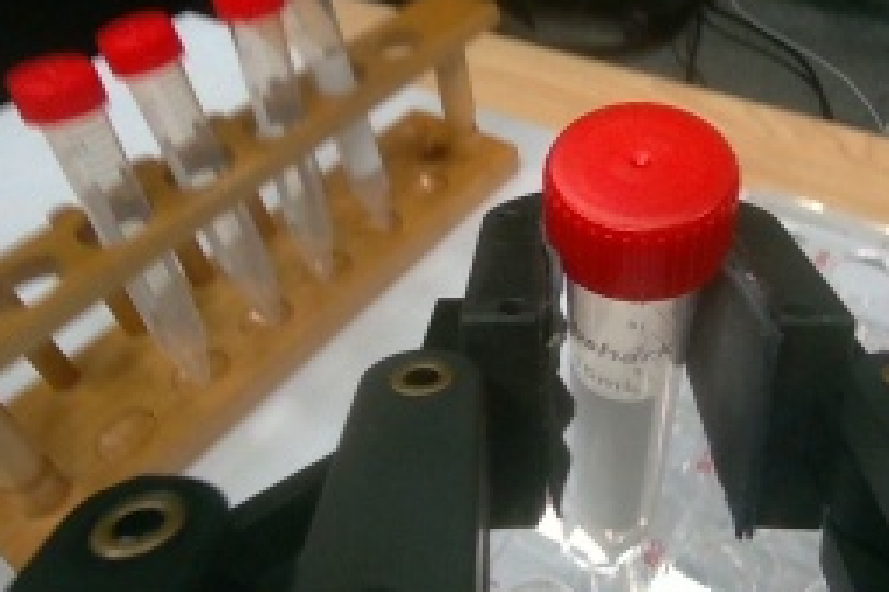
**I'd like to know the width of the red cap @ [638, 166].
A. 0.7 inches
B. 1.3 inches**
A

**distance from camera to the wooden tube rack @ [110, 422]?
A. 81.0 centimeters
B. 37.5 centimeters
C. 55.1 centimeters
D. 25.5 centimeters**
D

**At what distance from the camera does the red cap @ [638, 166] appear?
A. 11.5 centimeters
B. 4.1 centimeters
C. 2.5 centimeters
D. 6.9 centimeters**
D

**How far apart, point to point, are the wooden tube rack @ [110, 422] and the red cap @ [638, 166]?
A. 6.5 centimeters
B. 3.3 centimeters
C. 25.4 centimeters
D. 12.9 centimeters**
C

